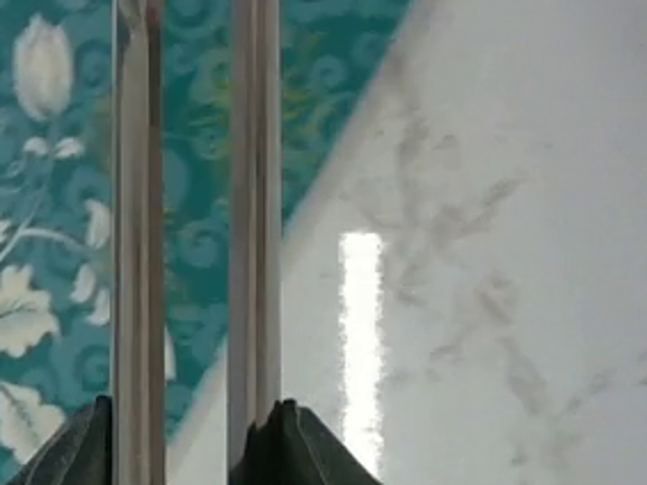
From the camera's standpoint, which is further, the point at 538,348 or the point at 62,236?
the point at 62,236

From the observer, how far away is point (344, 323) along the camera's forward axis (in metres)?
0.37

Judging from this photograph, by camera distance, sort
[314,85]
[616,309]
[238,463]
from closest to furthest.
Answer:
[238,463] < [616,309] < [314,85]

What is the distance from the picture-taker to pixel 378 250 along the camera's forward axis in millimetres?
366

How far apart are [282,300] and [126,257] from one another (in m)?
0.23

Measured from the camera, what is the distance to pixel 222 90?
382mm

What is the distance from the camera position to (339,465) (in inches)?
4.46

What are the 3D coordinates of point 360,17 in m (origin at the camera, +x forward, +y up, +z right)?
(0.358, 0.087, 0.013)

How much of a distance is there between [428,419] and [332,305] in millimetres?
60

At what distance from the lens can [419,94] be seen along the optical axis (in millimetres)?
356

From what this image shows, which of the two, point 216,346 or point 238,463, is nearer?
point 238,463

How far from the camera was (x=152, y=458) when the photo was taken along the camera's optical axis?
13.2cm

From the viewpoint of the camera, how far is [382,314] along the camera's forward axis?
0.37 meters

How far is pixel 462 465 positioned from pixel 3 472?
23.9 centimetres

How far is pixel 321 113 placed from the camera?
0.37 metres

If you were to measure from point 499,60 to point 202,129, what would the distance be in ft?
0.41

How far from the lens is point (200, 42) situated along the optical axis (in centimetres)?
38.5

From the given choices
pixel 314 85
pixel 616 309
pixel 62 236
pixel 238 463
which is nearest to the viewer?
pixel 238 463

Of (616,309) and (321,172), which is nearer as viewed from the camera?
(616,309)

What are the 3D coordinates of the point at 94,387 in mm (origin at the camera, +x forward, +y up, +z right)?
(417, -70, -110)

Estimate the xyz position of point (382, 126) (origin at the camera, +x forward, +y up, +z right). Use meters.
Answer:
(0.362, 0.045, 0.022)

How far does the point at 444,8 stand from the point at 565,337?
13.1cm

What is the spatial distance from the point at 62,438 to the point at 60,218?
1.025ft
